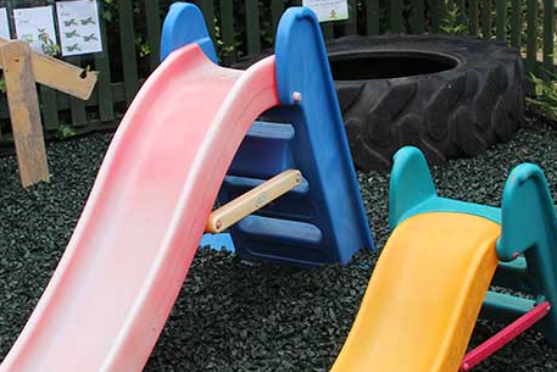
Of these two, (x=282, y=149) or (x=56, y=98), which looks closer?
(x=282, y=149)

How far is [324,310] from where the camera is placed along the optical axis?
174 inches

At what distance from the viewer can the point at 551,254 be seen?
385 centimetres

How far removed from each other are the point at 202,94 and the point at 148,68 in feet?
11.2

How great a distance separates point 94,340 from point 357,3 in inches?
193

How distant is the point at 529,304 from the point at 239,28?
442 centimetres

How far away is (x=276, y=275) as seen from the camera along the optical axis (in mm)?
4808

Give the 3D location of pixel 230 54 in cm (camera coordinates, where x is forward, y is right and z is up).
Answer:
(760, -33, 93)

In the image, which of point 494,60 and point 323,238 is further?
point 494,60

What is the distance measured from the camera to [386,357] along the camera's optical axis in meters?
3.53

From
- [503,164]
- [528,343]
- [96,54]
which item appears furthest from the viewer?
[96,54]

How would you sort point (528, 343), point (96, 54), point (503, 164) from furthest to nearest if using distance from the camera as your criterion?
point (96, 54)
point (503, 164)
point (528, 343)

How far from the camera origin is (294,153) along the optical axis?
14.8 ft

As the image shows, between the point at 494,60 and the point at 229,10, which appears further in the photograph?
the point at 229,10

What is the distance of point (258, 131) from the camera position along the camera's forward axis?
4609 mm

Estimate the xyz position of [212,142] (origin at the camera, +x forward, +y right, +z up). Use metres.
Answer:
(3.95, -0.24, 0.16)

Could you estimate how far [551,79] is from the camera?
703 cm

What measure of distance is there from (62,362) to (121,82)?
3.94m

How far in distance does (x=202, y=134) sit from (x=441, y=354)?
4.34ft

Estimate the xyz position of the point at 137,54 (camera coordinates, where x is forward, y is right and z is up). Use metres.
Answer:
(7.58, -0.99, 0.92)

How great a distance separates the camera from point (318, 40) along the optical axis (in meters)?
4.56

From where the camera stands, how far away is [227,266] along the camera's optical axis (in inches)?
196

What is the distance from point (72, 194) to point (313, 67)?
219cm
